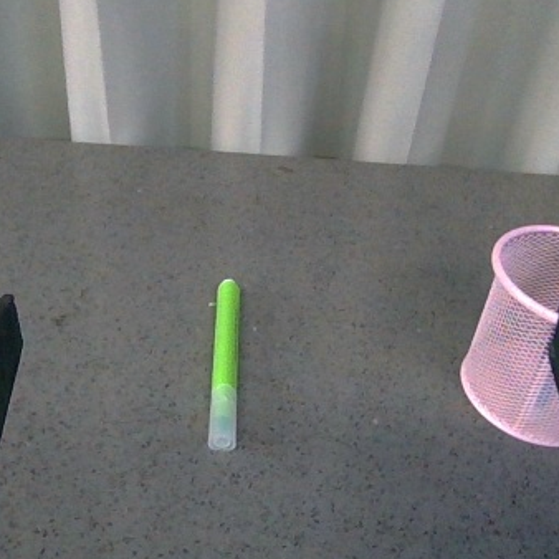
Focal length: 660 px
Q1. How far apart are the jaw tips and the green marker? A rough figure will do. Reply in plain English.
A1. From the end effector fingertips to the green marker it is 34 centimeters.

